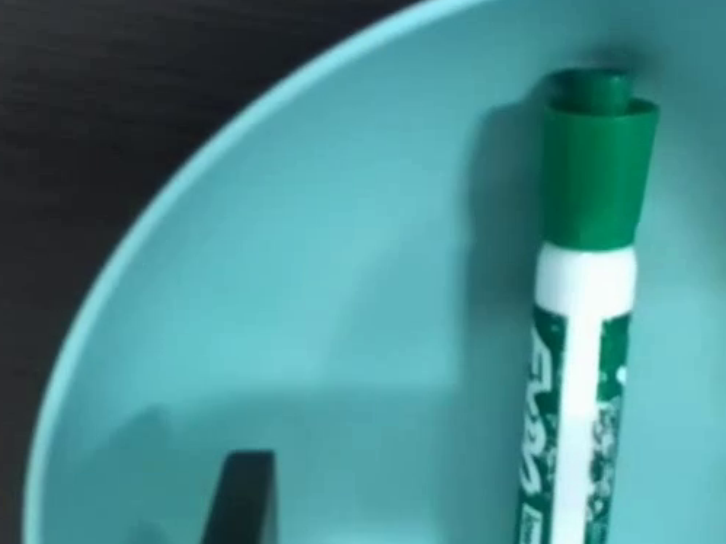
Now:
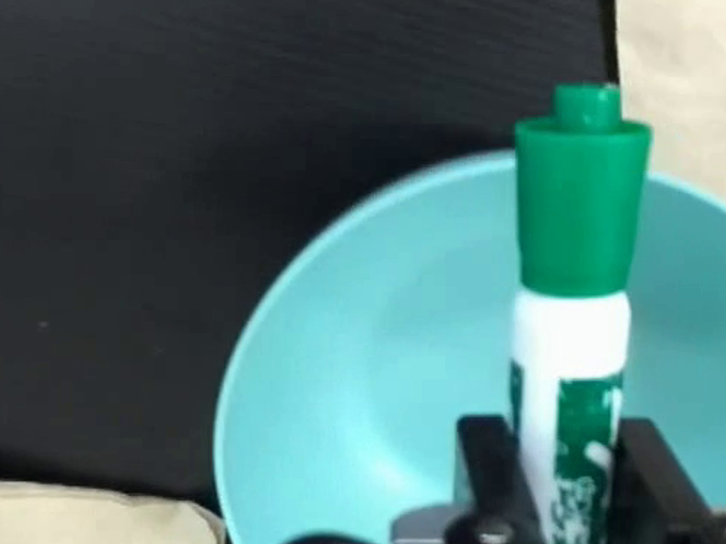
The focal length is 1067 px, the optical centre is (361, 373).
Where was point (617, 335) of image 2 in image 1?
moved
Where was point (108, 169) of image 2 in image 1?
out of view
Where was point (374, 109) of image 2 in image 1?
out of view
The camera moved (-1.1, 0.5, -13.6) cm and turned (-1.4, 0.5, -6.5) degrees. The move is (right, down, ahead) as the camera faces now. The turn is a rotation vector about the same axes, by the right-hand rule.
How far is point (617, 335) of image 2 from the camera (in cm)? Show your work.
Match in image 1: it moved, so can't triangulate
Depth ≈ 14.6 cm
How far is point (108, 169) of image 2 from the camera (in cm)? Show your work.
Match in image 1: out of view, so can't triangulate
Depth ≈ 31.8 cm
